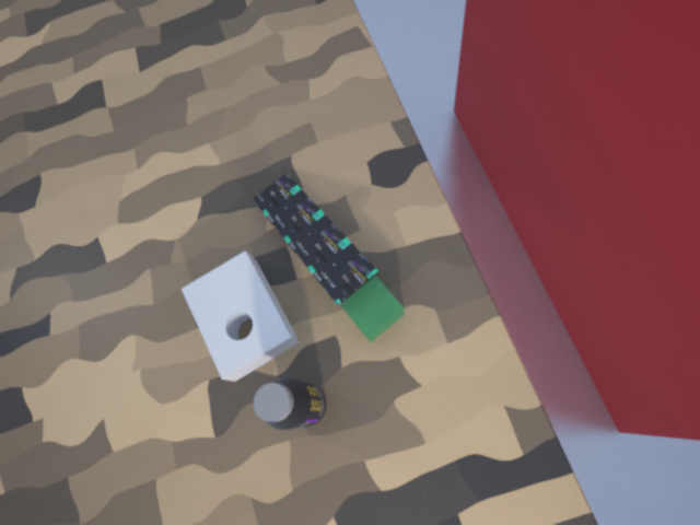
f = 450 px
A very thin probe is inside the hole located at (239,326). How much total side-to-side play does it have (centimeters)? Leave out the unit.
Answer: 3.0
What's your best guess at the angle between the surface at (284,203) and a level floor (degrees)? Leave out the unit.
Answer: 14
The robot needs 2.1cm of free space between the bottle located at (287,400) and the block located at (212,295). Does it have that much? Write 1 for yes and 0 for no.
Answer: 1
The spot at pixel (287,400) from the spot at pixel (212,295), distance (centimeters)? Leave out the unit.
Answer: 18.0
